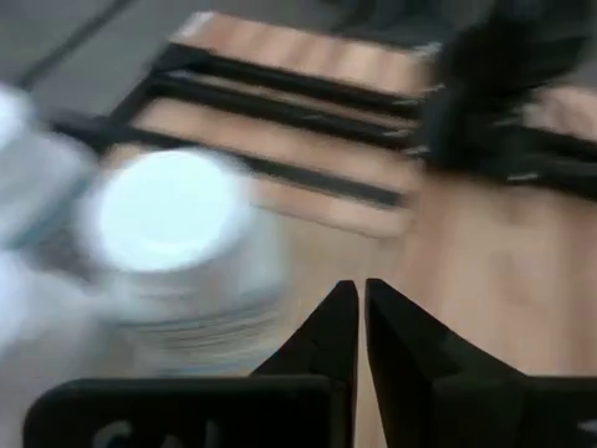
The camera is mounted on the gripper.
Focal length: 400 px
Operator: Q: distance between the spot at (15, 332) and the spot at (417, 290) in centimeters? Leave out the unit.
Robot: 30.0
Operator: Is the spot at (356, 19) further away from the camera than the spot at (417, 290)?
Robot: yes
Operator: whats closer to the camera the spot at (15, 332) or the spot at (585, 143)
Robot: spot at (15, 332)
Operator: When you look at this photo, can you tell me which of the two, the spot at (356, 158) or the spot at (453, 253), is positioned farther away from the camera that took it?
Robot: spot at (356, 158)
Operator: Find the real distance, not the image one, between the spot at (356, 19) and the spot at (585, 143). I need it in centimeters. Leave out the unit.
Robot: 170.3
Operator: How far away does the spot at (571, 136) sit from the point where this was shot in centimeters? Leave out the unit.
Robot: 41.1
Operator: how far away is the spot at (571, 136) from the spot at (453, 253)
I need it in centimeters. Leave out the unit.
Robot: 20.0
